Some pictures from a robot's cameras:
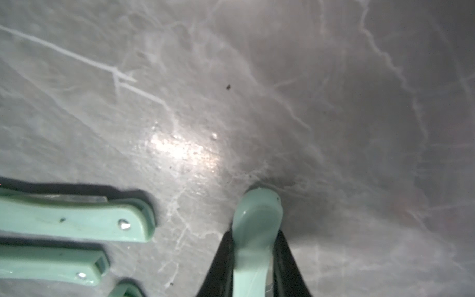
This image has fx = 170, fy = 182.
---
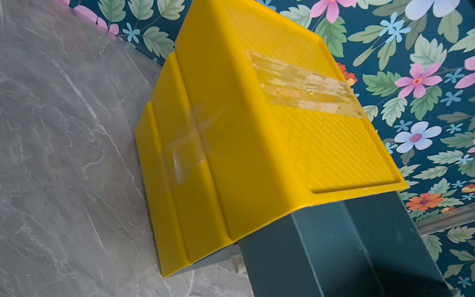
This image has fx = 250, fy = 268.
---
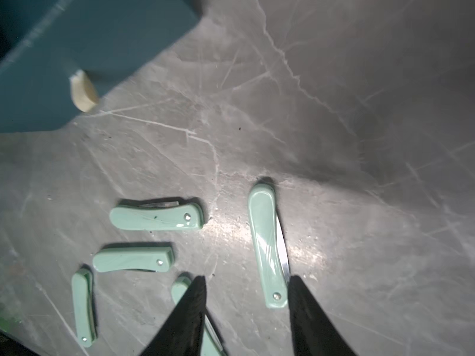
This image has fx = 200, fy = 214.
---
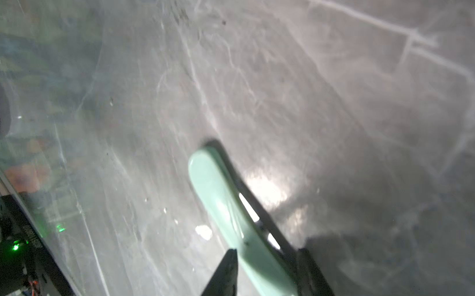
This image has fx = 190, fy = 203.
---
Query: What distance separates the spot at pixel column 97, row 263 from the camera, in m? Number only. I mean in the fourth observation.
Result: 0.217
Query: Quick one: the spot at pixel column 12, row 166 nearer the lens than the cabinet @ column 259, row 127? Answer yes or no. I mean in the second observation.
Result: No.
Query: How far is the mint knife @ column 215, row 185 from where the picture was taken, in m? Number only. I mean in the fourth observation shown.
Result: 0.110
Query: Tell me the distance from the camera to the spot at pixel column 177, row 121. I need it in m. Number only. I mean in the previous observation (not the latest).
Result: 0.171
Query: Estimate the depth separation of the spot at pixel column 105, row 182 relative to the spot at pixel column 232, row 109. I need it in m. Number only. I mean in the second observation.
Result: 0.115
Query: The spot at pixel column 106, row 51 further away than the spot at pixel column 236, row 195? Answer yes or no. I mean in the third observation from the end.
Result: Yes.
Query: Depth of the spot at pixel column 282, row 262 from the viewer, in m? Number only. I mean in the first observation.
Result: 0.071
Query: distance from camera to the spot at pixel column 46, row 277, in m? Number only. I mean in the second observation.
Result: 0.222
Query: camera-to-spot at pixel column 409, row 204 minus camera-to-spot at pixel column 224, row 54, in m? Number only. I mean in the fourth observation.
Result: -0.038
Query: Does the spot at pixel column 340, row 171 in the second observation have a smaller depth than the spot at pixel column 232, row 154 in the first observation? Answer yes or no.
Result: No.
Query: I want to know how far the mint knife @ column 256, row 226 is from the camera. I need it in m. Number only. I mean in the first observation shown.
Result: 0.082
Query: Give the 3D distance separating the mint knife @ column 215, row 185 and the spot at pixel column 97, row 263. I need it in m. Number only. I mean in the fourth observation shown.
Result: 0.192
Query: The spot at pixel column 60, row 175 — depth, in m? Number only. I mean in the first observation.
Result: 0.097
